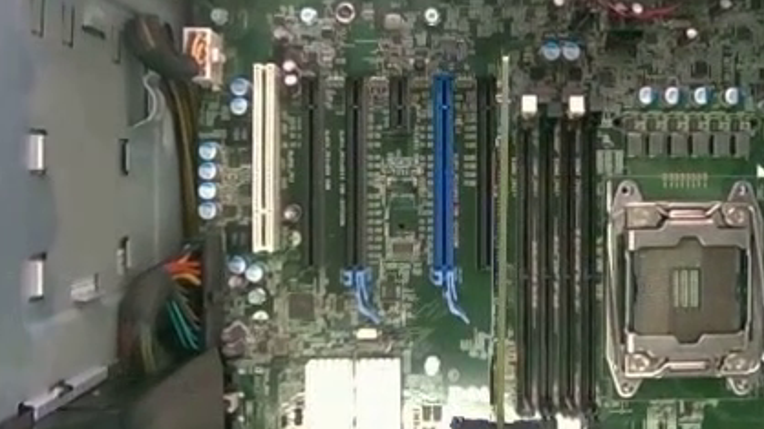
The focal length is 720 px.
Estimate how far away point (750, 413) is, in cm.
34.6
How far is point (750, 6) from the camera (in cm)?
34.7
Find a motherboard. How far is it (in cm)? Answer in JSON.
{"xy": [644, 287], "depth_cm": 34.2}
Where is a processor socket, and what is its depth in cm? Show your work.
Pixel: (689, 313)
Opposite edges: (689, 203), (689, 376)
Size in the image = 376 - 203 = 173 px
Physical size ≈ 8.2 cm
Depth = focal length * physical size / size in the image = 720 * 8.2 / 173 = 34.1 cm
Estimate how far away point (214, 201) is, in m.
0.33
